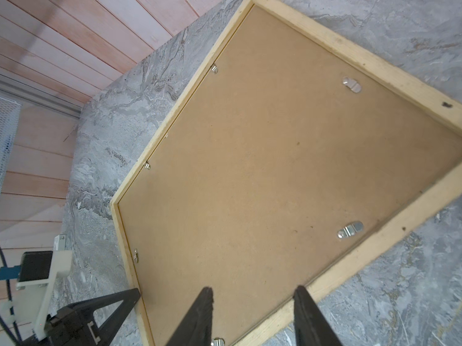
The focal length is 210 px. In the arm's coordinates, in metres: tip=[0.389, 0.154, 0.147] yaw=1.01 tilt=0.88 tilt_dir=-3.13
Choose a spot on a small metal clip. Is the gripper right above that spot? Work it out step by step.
Small metal clip: pixel (349, 82)
Where the gripper would land: (321, 265)
Gap right in the image ~ 0.043 m
Gap up in the image ~ 0.164 m
Image right, in the arm's axes = (cos(yaw), sin(yaw)) = (cos(1.01), sin(1.01)) = (0.532, 0.847)
Image up, in the arm's axes = (-sin(yaw), cos(yaw)) = (-0.847, 0.532)
Move = gap right * image right + gap up * image up = 0.043 * (0.532, 0.847) + 0.164 * (-0.847, 0.532) = (-0.116, 0.124) m
New position = tip + move = (0.389, 0.154) + (-0.116, 0.124) = (0.273, 0.278) m
Distance to move = sqrt((-0.116)**2 + 0.124**2) = 0.170 m
Lined up (within 0.02 m)? 0.170 >= 0.02, so no
